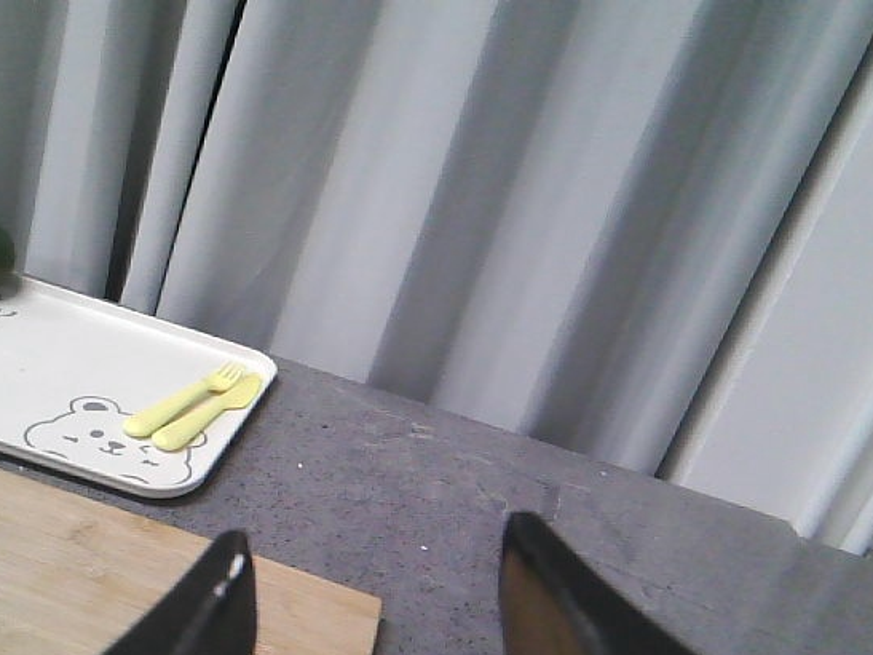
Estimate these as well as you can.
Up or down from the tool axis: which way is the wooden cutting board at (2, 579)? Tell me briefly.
Shift down.
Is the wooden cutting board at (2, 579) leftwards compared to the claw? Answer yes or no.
yes
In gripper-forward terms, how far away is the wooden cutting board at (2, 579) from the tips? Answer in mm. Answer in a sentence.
The approach depth from the fingertips to the wooden cutting board at (2, 579) is about 230 millimeters.
